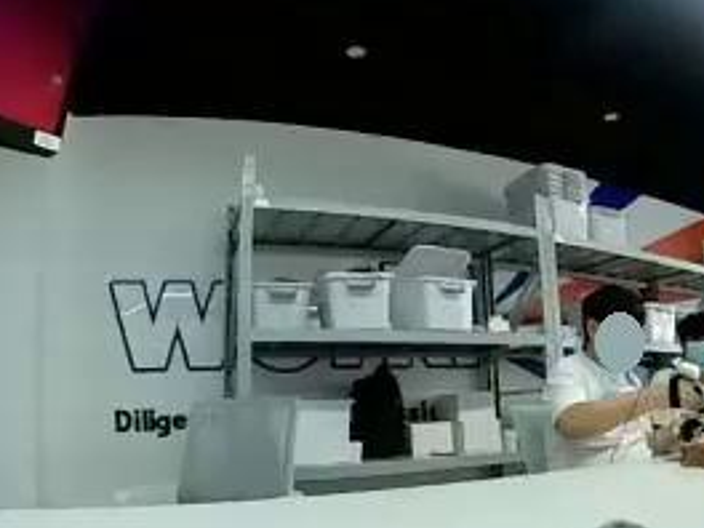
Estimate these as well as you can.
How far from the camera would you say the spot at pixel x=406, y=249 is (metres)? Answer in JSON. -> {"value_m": 3.41}
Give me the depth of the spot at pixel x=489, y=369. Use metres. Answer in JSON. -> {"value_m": 3.64}
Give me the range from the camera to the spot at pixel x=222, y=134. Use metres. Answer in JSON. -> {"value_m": 3.50}
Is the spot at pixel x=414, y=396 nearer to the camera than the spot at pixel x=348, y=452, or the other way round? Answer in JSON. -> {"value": "spot at pixel x=348, y=452"}
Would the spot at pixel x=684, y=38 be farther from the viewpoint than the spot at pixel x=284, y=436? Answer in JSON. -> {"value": true}
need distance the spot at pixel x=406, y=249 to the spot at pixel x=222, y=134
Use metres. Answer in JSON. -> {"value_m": 1.38}
